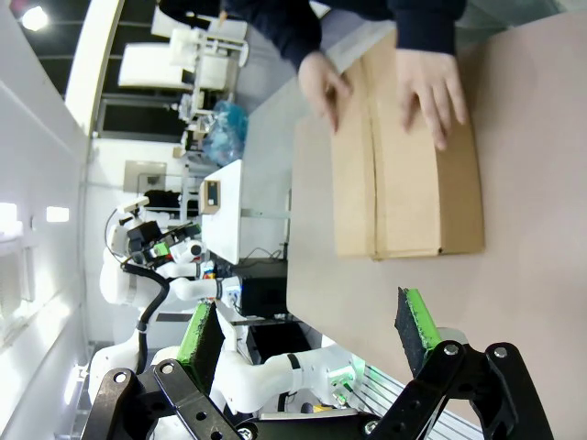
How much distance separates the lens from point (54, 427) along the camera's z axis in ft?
6.919

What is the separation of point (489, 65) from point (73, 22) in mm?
5171

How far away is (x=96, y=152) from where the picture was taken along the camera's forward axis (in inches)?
155.21

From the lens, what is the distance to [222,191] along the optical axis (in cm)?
195.8

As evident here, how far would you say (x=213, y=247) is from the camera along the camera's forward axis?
2.110m

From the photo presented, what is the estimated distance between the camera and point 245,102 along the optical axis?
4139mm

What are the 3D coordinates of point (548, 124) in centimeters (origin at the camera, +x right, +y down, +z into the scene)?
(32.7, -13.3, 32.6)

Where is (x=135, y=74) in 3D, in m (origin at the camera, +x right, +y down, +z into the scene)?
(-2.259, -2.176, 4.047)

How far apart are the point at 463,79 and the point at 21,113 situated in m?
2.973

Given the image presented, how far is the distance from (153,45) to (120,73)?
2.137 feet

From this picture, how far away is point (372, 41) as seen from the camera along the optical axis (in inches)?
75.00

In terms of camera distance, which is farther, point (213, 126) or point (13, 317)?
point (213, 126)

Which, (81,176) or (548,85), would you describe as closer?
(548,85)

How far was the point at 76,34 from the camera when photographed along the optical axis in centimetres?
335.2

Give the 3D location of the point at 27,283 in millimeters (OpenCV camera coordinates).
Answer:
(-2245, 473, 2146)

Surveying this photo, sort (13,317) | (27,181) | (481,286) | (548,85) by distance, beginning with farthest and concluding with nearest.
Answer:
(27,181)
(13,317)
(481,286)
(548,85)

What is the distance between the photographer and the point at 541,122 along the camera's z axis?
1.102 feet

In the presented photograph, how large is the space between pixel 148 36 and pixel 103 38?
73.1cm

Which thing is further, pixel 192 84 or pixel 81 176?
pixel 192 84

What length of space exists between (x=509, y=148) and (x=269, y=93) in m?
3.313

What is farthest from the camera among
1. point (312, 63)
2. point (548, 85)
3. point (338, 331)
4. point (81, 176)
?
point (81, 176)

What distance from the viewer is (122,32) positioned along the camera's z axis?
154.22 inches

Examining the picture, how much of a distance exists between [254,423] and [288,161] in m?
2.779
